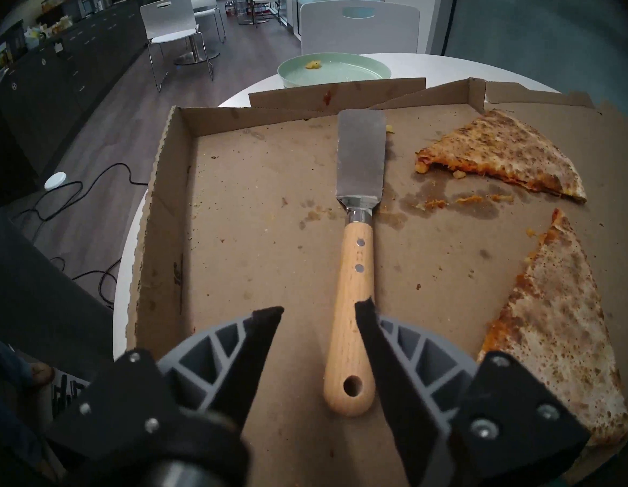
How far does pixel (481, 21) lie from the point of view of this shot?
About 754 mm.

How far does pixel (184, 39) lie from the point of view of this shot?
About 3476 mm.

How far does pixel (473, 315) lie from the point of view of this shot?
About 166 mm.

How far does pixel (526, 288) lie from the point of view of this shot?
About 162 mm.

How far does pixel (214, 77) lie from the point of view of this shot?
About 2464 mm.

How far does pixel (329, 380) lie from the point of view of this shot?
About 127 mm.

